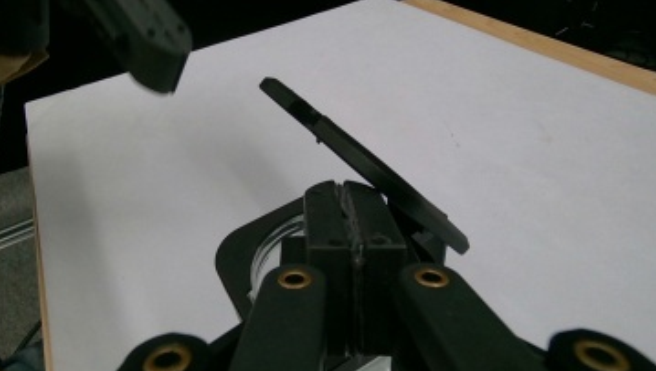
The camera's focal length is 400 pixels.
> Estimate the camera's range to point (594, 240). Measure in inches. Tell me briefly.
Relative to the camera, point (594, 240) sits at a depth of 10.1 in.
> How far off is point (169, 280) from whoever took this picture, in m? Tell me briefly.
The distance between the lens and point (169, 280) is 0.247 m.
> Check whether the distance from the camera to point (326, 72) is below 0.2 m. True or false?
False
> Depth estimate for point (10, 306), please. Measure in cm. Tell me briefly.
Point (10, 306) is at a depth of 98.3 cm.
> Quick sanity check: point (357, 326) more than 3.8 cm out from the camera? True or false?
True
